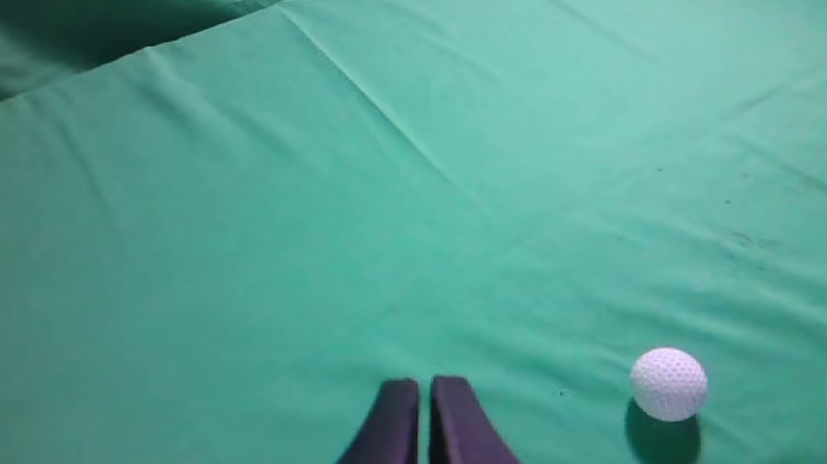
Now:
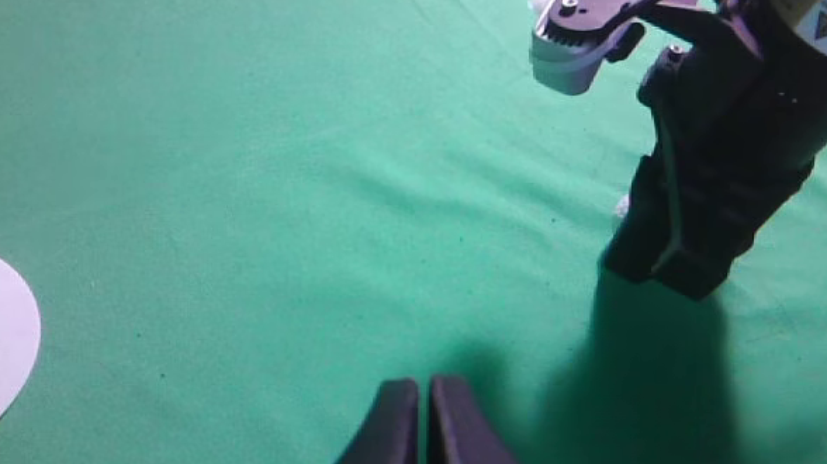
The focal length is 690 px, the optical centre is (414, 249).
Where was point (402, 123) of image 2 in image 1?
[411, 311]
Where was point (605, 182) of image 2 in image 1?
[603, 346]
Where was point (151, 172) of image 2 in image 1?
[192, 401]
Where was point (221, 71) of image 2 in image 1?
[241, 284]
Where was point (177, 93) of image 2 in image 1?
[205, 314]
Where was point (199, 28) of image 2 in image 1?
[215, 243]
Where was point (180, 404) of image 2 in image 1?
out of view
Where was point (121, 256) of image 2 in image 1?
out of view
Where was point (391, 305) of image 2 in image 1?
out of view
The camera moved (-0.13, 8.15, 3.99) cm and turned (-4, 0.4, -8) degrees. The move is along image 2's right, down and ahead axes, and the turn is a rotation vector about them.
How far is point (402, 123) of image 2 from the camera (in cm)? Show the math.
Match in image 1: (411, 311)
Lens distortion: small
Corrected for the turn = (411, 311) rotated by (4, -0.4, 8) degrees = (401, 261)
Parallax in y = 261 − 123 = 138 px
Pixels from centre = 261 − 249 = 12 px
Depth = (focal length × move down − pixels from centre × move ahead) / parallax = (690 × 8.15 − 12 × 3.99) / 138 = (5623.5 − 47.88) / 138 = 5575.62 / 138 = 40.4 cm
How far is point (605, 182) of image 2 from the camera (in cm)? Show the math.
Match in image 1: (603, 346)
Lens distortion: small
Corrected for the turn = (603, 346) rotated by (4, -0.4, 8) degrees = (584, 322)
Parallax in y = 322 − 182 = 140 px
Pixels from centre = 322 − 249 = 73 px
Depth = (focal length × move down − pixels from centre × move ahead) / parallax = (690 × 8.15 − 73 × 3.99) / 140 = (5623.5 − 291.27) / 140 = 5332.23 / 140 = 38.1 cm
